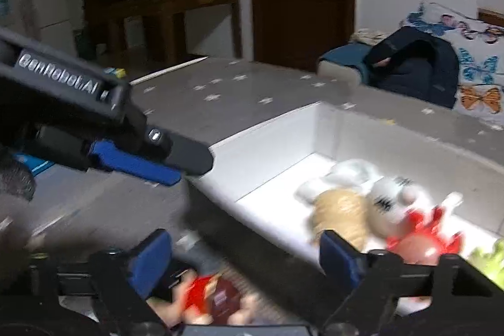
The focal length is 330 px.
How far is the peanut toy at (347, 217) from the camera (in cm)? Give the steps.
True span ≈ 4.8 cm
Edge pixels: (312, 212), (367, 221)
Span in the image = sqrt((367 - 312)^2 + (221 - 212)^2) = 56 px
Depth = focal length * true span / span in the image = 330 * 4.8 / 56 = 28.3 cm
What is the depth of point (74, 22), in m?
3.71
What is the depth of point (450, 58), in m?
1.05
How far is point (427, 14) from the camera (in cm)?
139.3
